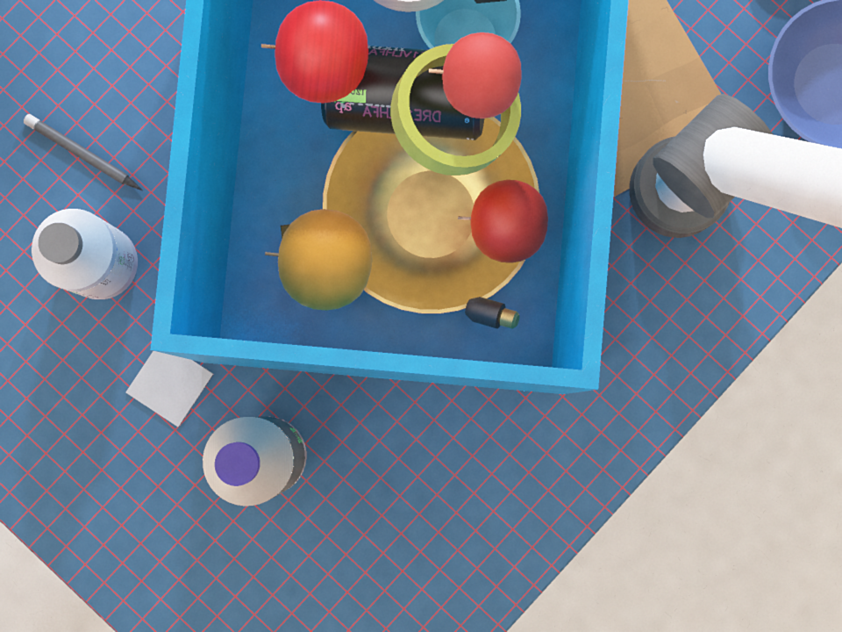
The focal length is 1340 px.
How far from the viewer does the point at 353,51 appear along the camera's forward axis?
952 millimetres

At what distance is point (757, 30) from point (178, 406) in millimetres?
580

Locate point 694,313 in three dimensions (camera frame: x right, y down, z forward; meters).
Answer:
(0.228, -0.002, 1.120)

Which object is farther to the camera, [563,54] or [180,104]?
[563,54]

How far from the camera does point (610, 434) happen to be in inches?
43.82

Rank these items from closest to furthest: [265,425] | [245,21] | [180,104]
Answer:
[180,104], [265,425], [245,21]

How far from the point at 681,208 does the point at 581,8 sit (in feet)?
0.630

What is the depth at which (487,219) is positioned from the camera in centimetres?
101.8

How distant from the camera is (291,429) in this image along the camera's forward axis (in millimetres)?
1073

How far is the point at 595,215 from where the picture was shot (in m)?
0.904

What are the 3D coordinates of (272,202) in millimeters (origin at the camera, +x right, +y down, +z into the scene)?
(-124, -95, 1124)

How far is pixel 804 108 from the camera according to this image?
1129mm

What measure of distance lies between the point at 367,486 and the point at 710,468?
2.584ft

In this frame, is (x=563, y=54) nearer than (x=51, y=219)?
No

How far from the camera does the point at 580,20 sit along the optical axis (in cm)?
112.9

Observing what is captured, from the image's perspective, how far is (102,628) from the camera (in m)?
1.755

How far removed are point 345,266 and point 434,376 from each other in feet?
0.411
